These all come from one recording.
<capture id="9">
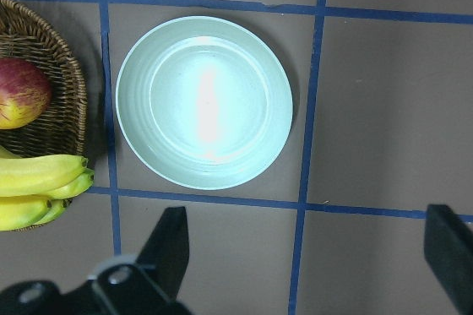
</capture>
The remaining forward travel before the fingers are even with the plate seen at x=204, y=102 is 29.6 centimeters.
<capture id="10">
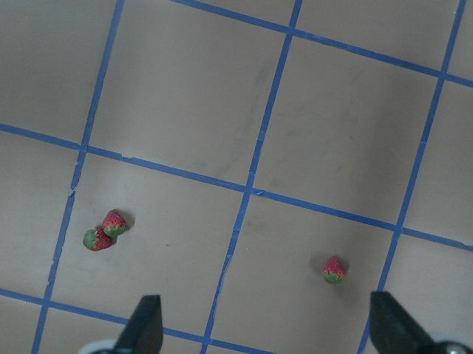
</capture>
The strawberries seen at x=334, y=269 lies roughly 36.6 centimeters from the fingertips.
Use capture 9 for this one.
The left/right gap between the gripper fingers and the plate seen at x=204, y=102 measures 10.1 centimeters to the left.
